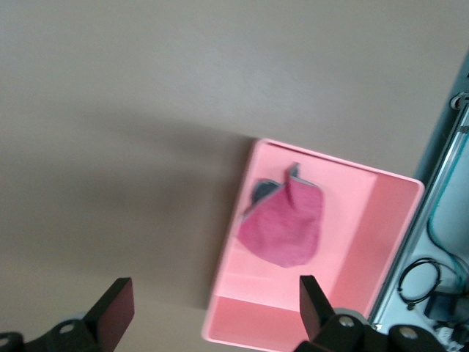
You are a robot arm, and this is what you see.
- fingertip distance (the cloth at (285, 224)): 32 cm
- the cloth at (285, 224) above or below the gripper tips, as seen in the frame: above
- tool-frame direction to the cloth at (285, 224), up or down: down
